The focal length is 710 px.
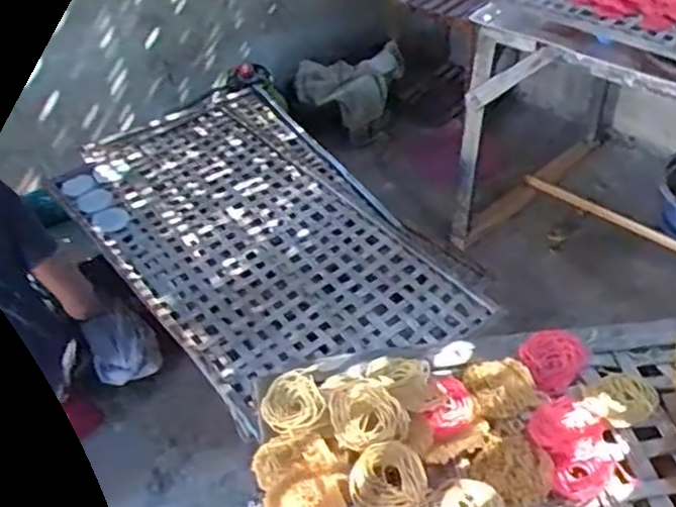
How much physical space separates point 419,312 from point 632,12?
2.488ft

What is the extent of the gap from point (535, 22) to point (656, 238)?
765 millimetres

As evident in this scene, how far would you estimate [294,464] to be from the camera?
59.7 cm

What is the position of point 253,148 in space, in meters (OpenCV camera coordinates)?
(-0.213, -0.262, 1.773)

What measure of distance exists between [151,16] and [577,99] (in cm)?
134.8

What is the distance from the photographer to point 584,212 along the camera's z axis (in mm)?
2007

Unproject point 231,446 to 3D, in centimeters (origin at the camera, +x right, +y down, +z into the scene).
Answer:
(-23.0, 42.0, 153.3)

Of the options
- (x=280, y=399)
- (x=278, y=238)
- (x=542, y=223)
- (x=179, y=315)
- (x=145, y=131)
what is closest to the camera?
(x=280, y=399)

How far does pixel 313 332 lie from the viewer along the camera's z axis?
4.647 ft

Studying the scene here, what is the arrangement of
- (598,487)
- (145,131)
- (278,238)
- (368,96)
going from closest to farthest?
1. (598,487)
2. (278,238)
3. (145,131)
4. (368,96)

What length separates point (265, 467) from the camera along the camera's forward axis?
1.960 ft

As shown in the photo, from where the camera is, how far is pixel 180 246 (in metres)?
1.545

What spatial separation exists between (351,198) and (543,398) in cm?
109.3

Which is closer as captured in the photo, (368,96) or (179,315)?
(179,315)

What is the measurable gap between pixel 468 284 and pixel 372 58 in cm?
106.8

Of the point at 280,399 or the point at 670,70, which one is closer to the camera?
the point at 280,399

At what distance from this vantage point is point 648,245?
1.952m

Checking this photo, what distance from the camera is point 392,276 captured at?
1524 mm

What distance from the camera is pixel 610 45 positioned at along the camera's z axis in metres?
1.493

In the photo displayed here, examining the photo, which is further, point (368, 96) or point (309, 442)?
point (368, 96)

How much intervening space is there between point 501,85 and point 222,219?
2.387 feet

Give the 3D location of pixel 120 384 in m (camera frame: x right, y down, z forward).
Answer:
(-0.491, 0.295, 1.596)

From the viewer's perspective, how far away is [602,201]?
2111 millimetres
